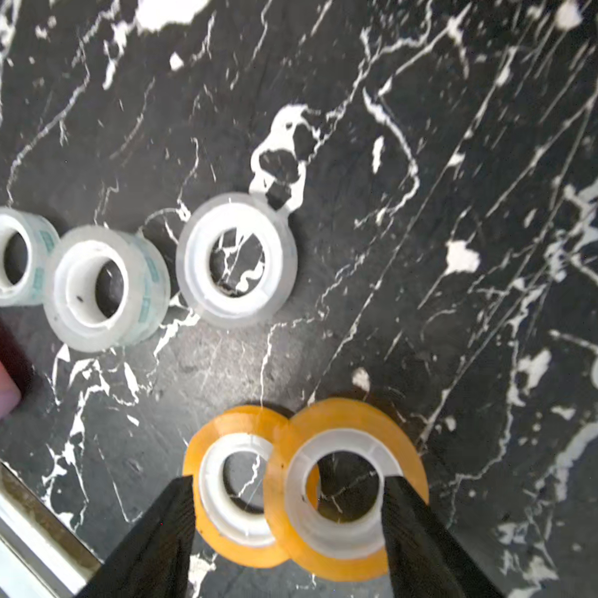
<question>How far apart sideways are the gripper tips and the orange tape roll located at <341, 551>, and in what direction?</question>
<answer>Right by 0.7 in</answer>
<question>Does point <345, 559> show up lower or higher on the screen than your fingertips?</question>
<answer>Lower</answer>
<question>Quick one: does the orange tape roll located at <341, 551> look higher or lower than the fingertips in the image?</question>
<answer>Lower</answer>
